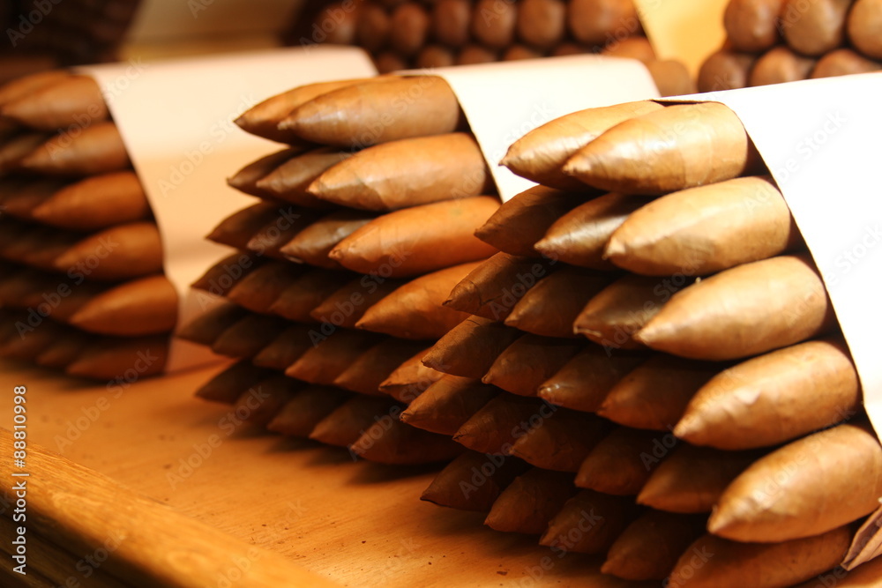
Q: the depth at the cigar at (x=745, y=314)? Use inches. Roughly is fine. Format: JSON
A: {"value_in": 13}
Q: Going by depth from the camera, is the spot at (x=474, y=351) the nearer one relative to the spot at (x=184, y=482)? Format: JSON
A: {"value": true}
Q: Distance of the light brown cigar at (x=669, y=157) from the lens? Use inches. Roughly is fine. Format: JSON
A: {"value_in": 14}
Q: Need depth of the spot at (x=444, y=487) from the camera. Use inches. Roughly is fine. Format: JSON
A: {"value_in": 16}
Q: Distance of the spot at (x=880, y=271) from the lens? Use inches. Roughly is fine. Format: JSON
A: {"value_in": 14}
